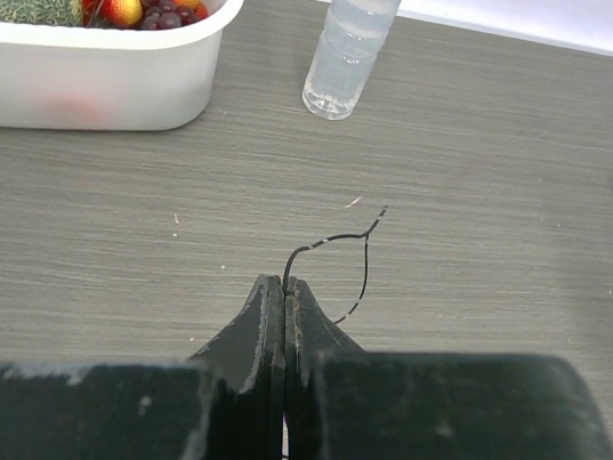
In this photo, of the spot at (442, 33) and the spot at (340, 10), the more distant one is the spot at (442, 33).
In this photo, of the spot at (70, 3) and the spot at (573, 35), the more distant one is the spot at (573, 35).
In this photo, of the spot at (150, 220) and the spot at (509, 3), the more distant one is the spot at (509, 3).
Looking through the camera, the spot at (365, 77) is about 49.2 cm away.
distance from the spot at (442, 33) to the spot at (365, 77) is roughly 24.2 cm
